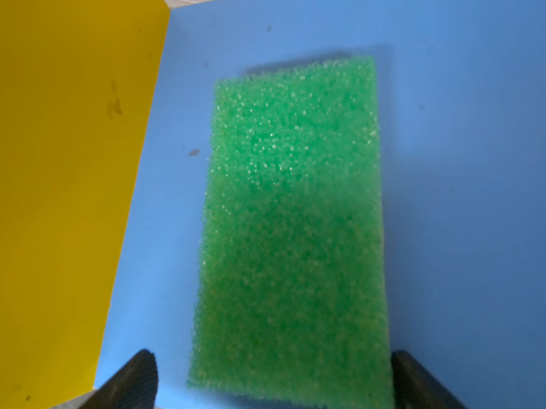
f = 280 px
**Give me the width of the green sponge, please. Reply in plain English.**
That'd be about 68 mm.

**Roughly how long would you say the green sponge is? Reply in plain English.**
Roughly 117 mm at its longest.

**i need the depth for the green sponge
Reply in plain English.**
It's roughly 100 mm from the lens.

